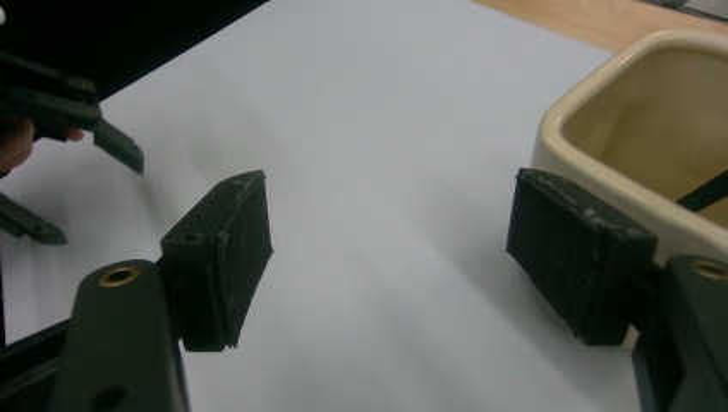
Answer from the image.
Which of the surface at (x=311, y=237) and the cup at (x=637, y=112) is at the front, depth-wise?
It's the cup at (x=637, y=112).
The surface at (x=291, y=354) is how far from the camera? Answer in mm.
Depth: 220 millimeters.
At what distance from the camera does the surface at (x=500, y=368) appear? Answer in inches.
About 7.5 inches.
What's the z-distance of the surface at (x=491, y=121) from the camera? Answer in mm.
About 282 millimeters.
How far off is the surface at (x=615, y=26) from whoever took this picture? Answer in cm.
Roughly 33.7 centimeters.
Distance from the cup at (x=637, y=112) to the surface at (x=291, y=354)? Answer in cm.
21.9 centimeters
